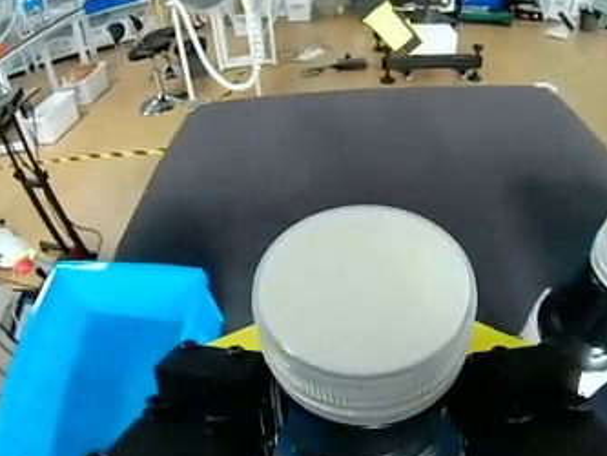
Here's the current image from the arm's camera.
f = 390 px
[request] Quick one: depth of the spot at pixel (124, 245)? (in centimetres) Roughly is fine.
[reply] 44 centimetres
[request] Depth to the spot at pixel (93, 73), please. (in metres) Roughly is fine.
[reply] 2.62 metres
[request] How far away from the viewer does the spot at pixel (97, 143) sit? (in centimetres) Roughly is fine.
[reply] 221 centimetres
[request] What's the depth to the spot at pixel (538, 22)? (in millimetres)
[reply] 3118 millimetres
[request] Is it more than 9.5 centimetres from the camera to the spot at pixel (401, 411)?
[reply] no
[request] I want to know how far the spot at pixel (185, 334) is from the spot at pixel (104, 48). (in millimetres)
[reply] 4750 millimetres
